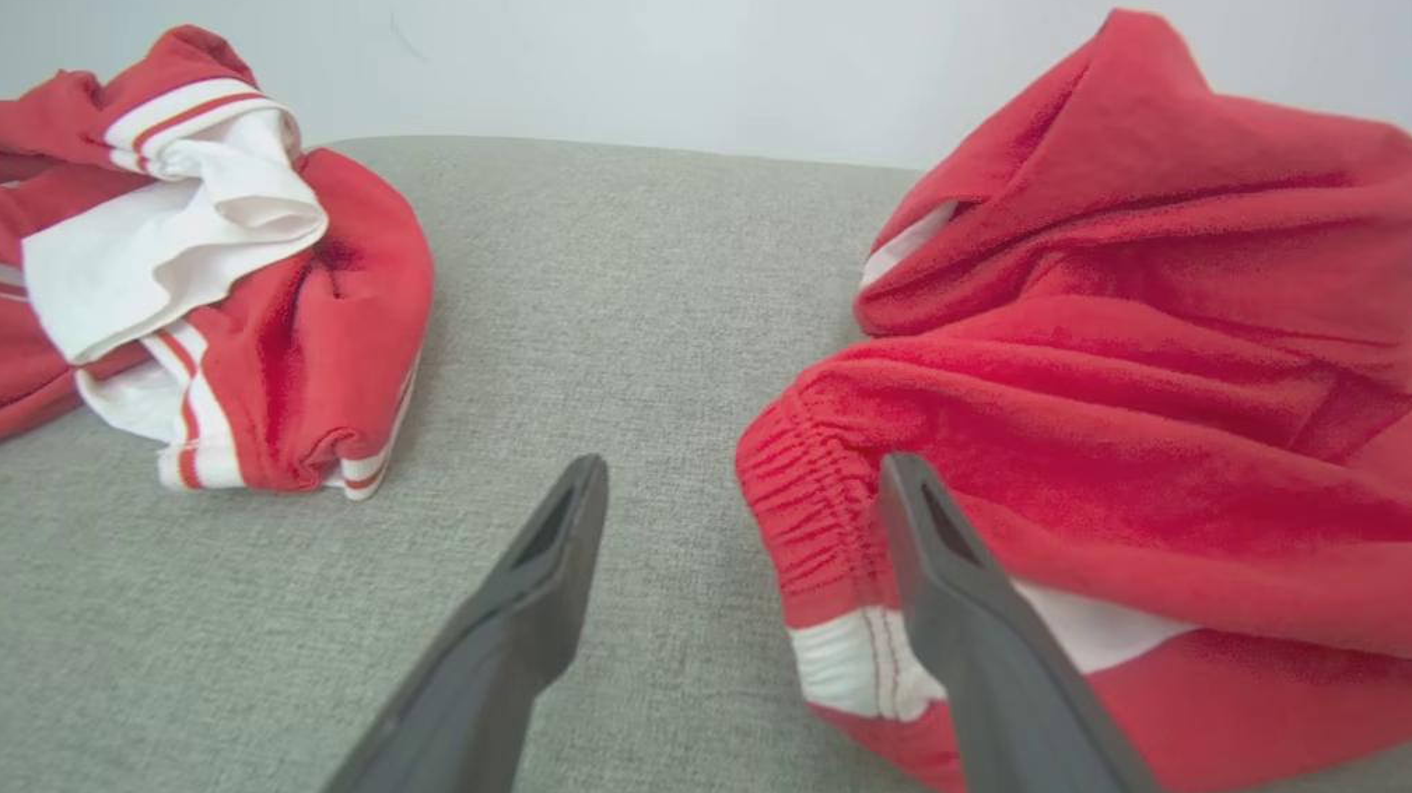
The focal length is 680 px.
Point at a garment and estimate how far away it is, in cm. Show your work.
Location: (1292, 491)
Opposite edges: (1093, 37), (1270, 779)
Size in the image = √((1270 − 1093)² + (779 − 37)²) = 763 px
Actual size ≈ 16.7 cm
Distance = focal length × actual size / size in the image = 680 × 16.7 / 763 = 14.9 cm
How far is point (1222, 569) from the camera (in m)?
0.133
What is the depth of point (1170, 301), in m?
0.161
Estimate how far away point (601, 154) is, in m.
0.374
